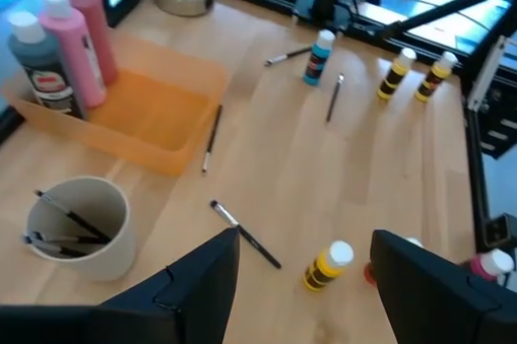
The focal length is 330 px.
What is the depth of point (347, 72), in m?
0.683
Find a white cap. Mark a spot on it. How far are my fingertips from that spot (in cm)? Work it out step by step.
Where the fingertips would meet: at (304, 243), depth ≈ 11.0 cm
White cap: at (28, 30), depth ≈ 35.4 cm
Ahead = object depth - fingertip depth = 35.4 - 11.0 = 24.4 cm
Right of the fingertips ≈ -27.7 cm
Down from the fingertips ≈ -18.8 cm
Straight-line distance = √(ahead² + right² + down²) = √(24.4² + (-27.7)² + (-18.8)²) = 41.4 cm
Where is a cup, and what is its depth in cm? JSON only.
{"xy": [86, 194], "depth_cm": 32.9}
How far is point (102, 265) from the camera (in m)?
0.313
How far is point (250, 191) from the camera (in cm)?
48.9
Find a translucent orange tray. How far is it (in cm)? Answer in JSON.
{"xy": [147, 126], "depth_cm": 51.1}
